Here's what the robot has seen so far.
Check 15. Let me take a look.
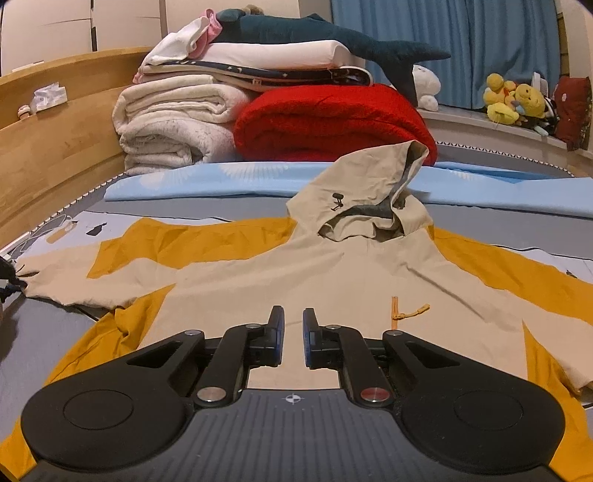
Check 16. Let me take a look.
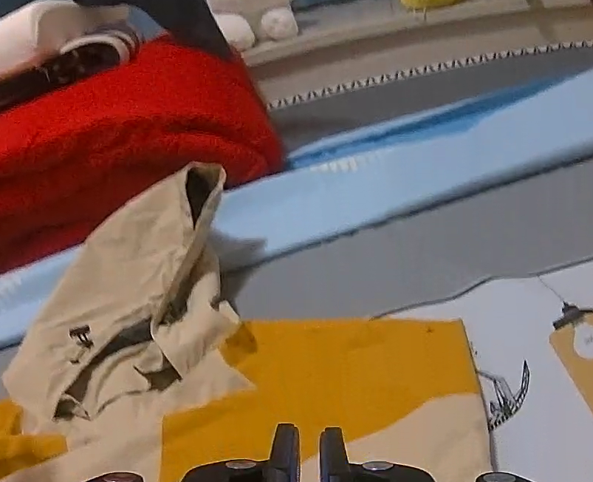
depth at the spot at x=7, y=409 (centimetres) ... 51.0
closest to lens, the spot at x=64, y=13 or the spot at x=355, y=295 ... spot at x=355, y=295
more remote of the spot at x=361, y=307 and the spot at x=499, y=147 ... spot at x=499, y=147
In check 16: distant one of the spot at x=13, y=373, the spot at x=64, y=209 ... spot at x=64, y=209
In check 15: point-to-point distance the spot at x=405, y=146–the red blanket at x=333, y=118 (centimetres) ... 21.1
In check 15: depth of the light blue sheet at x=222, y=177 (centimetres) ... 71.3
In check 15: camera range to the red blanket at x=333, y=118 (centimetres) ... 64.0
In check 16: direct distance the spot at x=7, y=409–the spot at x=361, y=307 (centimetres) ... 38.9
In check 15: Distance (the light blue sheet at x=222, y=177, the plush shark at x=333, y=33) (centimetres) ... 60.1
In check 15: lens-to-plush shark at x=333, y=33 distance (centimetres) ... 69.0
